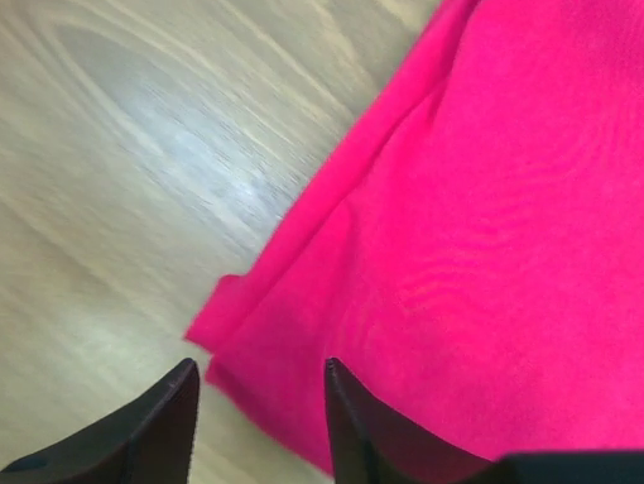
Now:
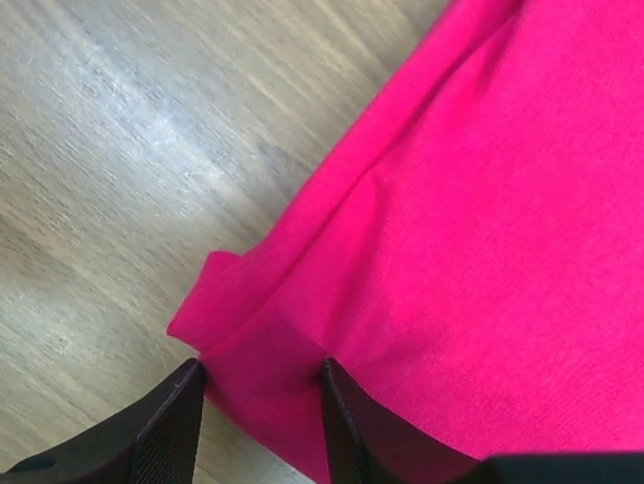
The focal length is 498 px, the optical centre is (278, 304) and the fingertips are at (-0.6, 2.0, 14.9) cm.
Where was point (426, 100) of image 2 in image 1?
[381, 137]
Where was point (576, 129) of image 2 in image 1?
[517, 153]
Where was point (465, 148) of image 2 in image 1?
[420, 174]
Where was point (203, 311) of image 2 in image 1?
[212, 318]
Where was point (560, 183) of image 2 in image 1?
[507, 199]
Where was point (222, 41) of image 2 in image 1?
[221, 103]
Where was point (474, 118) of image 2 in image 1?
[425, 149]
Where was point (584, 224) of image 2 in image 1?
[532, 233]
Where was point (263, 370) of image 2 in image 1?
[259, 364]
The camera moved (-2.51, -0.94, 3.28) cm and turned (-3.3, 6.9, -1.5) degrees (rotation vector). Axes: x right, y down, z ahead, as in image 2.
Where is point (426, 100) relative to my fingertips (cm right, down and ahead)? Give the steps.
In image 1: (381, 137)
Lens distortion: small
Without the rotation = (381, 137) rotated by (3.3, -6.9, 1.5) degrees = (326, 110)
Shift in x = 326 - 426 = -100 px
Pixels from centre = 326 - 278 = 48 px
Depth = (focal length * move right - pixels from centre * move ahead) / shift = (498 * (-2.51) - 48 * 3.28) / (-100) = (-1249.98 - 157.44) / (-100) = -1407.42 / (-100) = 14.1 cm
Right of the camera = (x - centre x) * depth / focal length = (426 - 278) * 14.1 / 498 = 4.2 cm
Down from the camera = (y - centre y) * depth / focal length = (100 - 304) * 14.1 / 498 = -5.8 cm
Offset = (right, down, depth) - fingertips = (4.2, -5.8, 14.1) - (-0.6, 2.0, 14.9) = (4.8, -7.8, -0.8) cm
Between the fingers? no
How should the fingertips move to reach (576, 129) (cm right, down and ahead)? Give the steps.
In image 1: (517, 153)
Lens distortion: small
Without the rotation = (517, 153) rotated by (3.3, -6.9, 1.5) degrees = (455, 135)
Shift in x = 455 - 576 = -121 px
Pixels from centre = 455 - 278 = 177 px
Depth = (focal length * move right - pixels from centre * move ahead) / shift = (498 * (-2.51) - 177 * 3.28) / (-121) = (-1249.98 - 580.56) / (-121) = -1830.54 / (-121) = 15.1 cm
Right of the camera: about 9.2 cm
Down from the camera: about -5.4 cm
Offset = (right, down, depth) - fingertips = (9.2, -5.4, 15.1) - (-0.6, 2.0, 14.9) = (9.8, -7.4, 0.2) cm
Between the fingers? no
